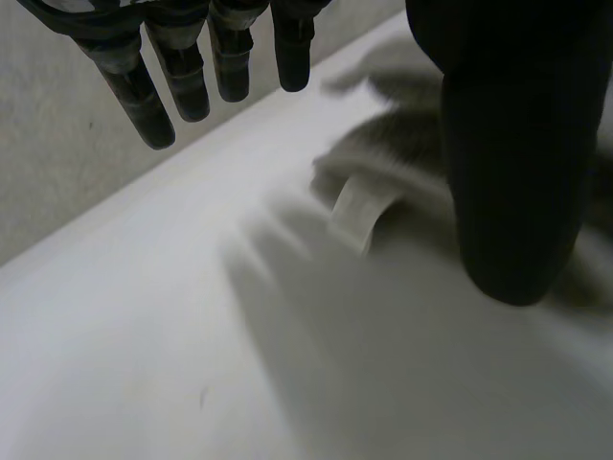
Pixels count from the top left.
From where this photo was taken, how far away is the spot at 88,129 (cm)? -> 54.7 cm
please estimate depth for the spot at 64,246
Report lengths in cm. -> 50.3 cm
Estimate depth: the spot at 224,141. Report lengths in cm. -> 52.8 cm
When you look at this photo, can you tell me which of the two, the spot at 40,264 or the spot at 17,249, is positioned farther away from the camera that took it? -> the spot at 17,249
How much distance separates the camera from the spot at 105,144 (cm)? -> 56.2 cm
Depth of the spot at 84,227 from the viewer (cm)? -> 52.3 cm
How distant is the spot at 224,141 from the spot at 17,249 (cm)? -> 36.4 cm
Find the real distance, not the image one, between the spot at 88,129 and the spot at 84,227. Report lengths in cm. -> 14.6 cm
